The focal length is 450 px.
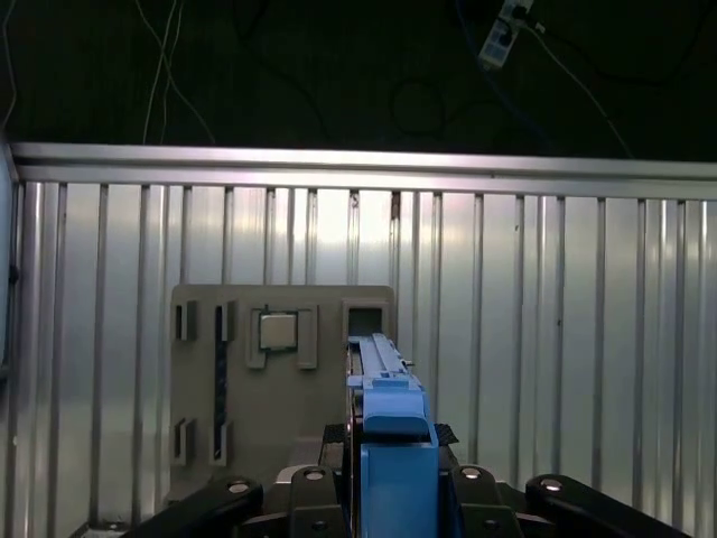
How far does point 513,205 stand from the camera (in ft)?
1.409

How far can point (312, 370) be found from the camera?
0.413 m

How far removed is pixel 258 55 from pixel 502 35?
0.698 metres

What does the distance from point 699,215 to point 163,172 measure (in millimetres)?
524

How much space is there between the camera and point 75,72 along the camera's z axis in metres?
1.252

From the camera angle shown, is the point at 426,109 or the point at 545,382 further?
the point at 426,109

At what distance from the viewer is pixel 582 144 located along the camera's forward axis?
1264 millimetres

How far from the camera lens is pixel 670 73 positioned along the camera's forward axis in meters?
1.276

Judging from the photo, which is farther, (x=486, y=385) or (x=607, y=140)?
(x=607, y=140)

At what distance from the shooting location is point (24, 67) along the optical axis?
1251 mm

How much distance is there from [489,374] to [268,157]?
297 millimetres

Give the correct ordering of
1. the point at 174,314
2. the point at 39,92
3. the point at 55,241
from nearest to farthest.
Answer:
the point at 174,314 < the point at 55,241 < the point at 39,92

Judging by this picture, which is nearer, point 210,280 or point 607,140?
point 210,280

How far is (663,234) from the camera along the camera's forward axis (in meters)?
0.431

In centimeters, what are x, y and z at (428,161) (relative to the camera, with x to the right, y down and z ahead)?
(7.0, -10.8, 42.7)

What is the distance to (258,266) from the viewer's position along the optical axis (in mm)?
425

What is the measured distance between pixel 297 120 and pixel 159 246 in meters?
0.918

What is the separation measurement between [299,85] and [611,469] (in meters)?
1.168

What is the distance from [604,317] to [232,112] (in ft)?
3.690

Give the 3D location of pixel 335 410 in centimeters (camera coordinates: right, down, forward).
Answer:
(-1.9, 12.7, 41.2)

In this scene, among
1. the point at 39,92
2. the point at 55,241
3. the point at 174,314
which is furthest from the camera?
the point at 39,92

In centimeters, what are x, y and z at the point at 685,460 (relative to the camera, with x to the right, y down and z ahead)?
(32.0, 18.1, 42.7)

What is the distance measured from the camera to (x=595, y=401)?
0.430 meters
